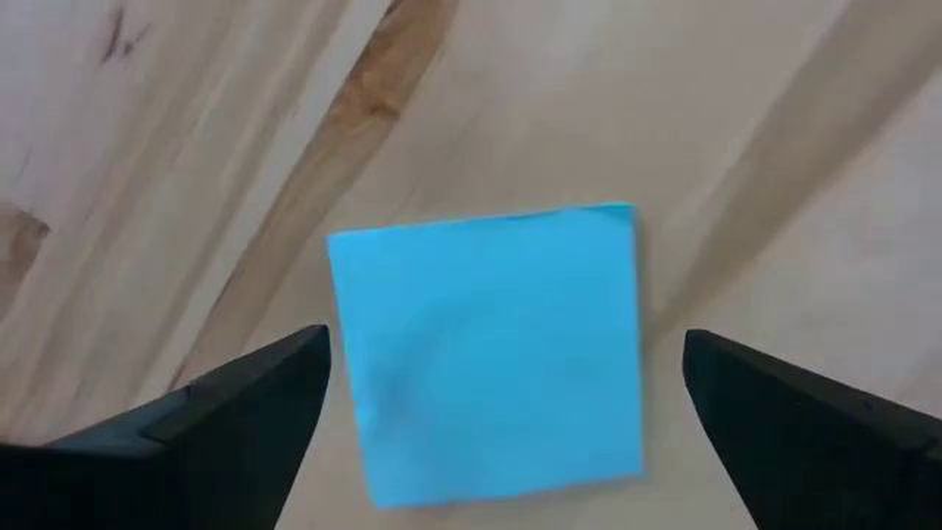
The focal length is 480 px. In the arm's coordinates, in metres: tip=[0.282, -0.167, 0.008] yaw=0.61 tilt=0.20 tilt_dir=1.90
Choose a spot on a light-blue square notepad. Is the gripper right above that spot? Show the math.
Light-blue square notepad: at (493, 354)
Where the gripper would land: (508, 329)
Gap right in the picture ~ -0.004 m
Gap up in the picture ~ -0.007 m
Picture right, in the arm's axes = (cos(yaw), sin(yaw)) = (cos(0.61), sin(0.61)) = (0.820, 0.573)
Picture up, in the arm's axes = (-sin(yaw), cos(yaw)) = (-0.573, 0.820)
Move = gap right * picture right + gap up * picture up = -0.004 * (0.820, 0.573) + (-0.007) * (-0.573, 0.820) = (0.001, -0.008) m
New position = tip + move = (0.282, -0.167) + (0.001, -0.008) = (0.283, -0.175) m
Distance to move = sqrt(0.001**2 + (-0.008)**2) = 0.008 m
Lined up (within 0.02 m)? 0.008 < 0.02, so yes
